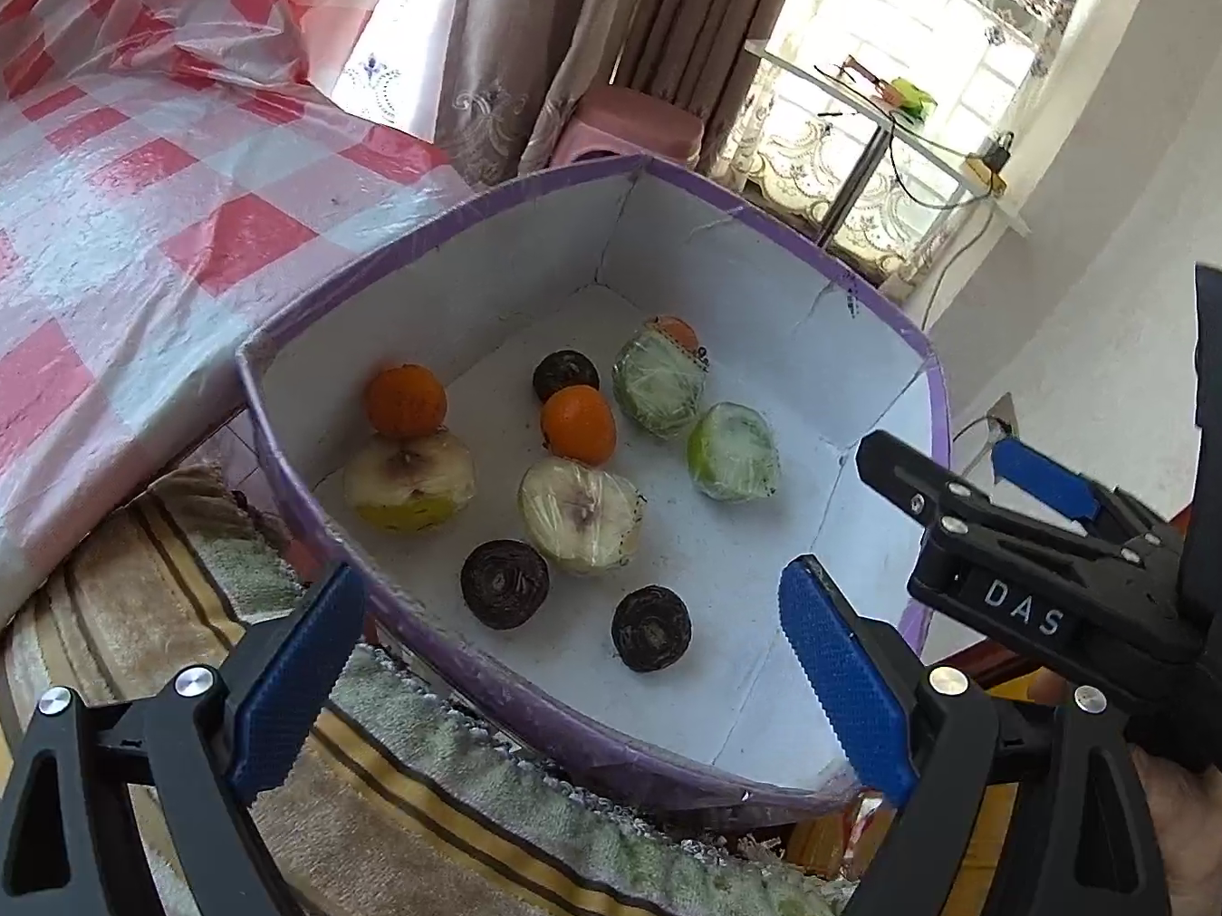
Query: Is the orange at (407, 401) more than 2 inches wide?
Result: No.
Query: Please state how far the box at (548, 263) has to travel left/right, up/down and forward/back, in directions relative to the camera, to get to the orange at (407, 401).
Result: Left 2.4 inches, down 3.6 inches, back 3.9 inches.
